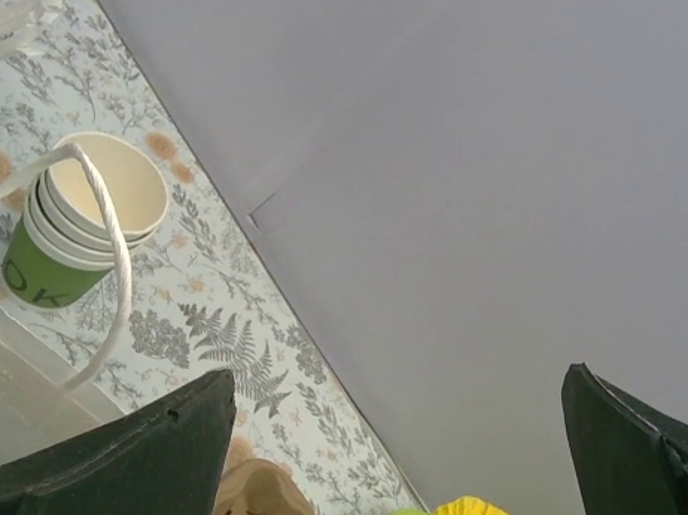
<question>Compute the distance between the fingertips and the bag at (8,398). In millimetres, please. No need to be exact. Leave out the unit.</question>
<answer>204</answer>
